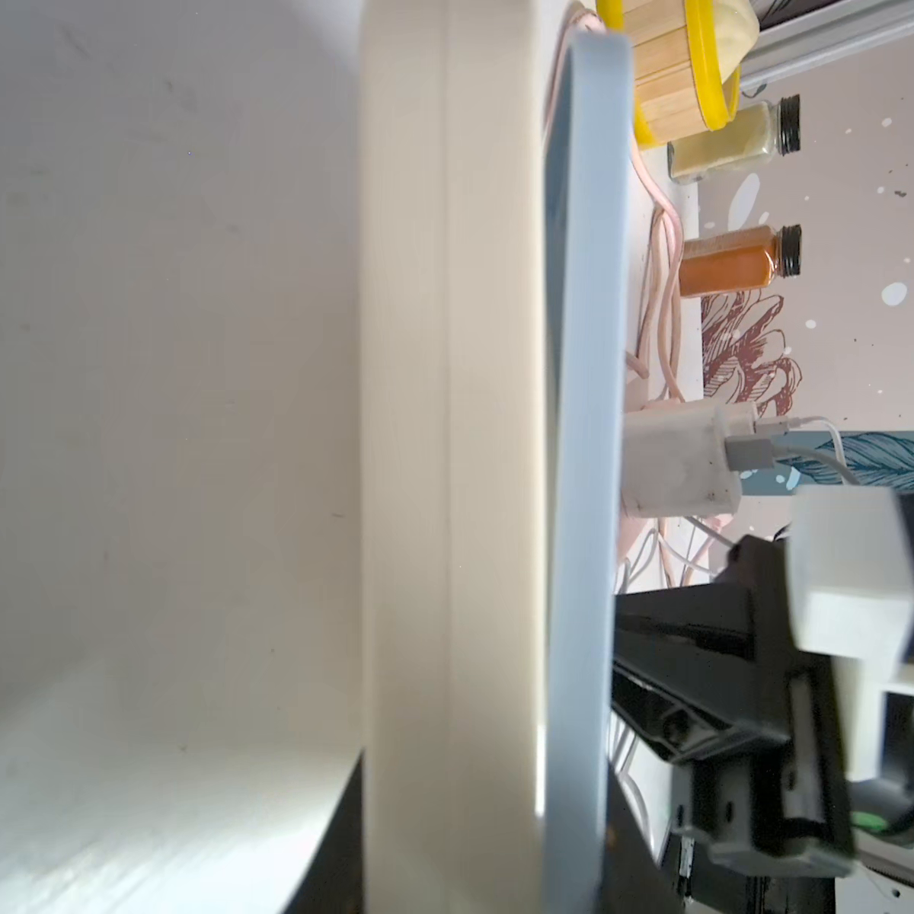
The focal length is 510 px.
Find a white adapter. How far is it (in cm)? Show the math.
Position in the image: (679, 480)
Edge pixels: (688, 402), (688, 515)
Size in pixels = 515 - 402 = 113 px
Real size ≈ 5.5 cm
Distance from the camera = focal length * real size / size in pixels = 510 * 5.5 / 113 = 24.8 cm
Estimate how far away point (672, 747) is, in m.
0.196
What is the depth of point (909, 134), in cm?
55.9
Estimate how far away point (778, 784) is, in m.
0.167
